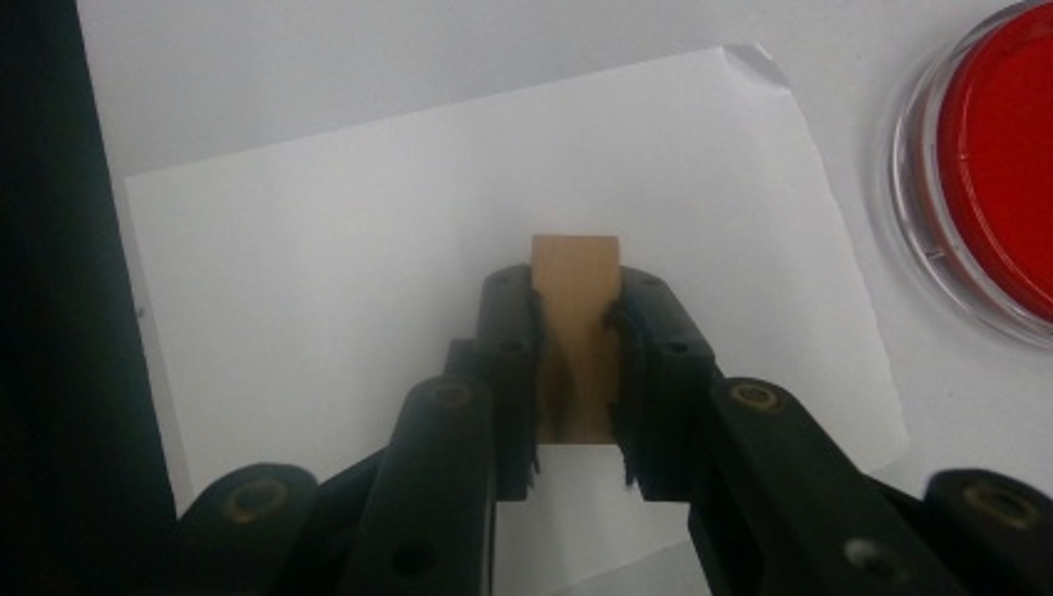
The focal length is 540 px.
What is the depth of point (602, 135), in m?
0.12
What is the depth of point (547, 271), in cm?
9.2
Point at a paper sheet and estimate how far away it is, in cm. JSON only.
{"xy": [324, 239], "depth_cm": 11.2}
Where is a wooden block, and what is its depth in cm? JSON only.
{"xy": [574, 266], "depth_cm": 9.2}
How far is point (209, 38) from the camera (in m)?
0.12
